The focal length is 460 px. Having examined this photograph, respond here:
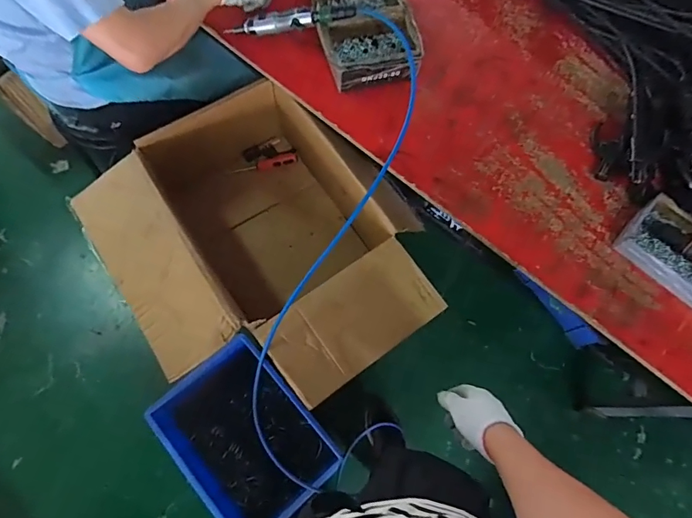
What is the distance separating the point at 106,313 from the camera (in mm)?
1464

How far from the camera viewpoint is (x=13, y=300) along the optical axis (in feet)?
4.954

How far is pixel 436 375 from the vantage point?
1.482 m

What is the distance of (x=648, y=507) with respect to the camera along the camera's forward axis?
143.4 centimetres

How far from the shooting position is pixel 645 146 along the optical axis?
2.670 feet

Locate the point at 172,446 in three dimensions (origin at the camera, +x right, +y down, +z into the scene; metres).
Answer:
(-0.497, 0.537, 1.302)

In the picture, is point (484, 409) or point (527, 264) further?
point (527, 264)

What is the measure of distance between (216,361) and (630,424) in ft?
4.244

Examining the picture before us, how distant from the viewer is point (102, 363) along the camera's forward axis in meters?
1.446

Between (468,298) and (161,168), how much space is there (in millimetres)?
982

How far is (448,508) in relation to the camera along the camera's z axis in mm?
533

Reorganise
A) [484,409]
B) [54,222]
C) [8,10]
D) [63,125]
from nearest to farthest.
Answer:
[484,409] < [8,10] < [63,125] < [54,222]

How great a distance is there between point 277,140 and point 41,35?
529 millimetres

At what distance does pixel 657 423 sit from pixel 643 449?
9.9cm

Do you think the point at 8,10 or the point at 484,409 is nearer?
the point at 484,409

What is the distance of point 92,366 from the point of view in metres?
1.442

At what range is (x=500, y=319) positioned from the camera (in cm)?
150.1

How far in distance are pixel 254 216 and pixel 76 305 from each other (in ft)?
2.493

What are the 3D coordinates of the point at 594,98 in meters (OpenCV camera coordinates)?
(0.507, -0.327, 0.927)

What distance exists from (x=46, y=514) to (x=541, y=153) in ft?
5.283

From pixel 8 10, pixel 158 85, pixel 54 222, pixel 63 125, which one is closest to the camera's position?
pixel 8 10

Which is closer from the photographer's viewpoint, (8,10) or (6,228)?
(8,10)

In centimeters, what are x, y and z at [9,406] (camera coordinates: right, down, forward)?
(-103.4, 45.5, 140.0)
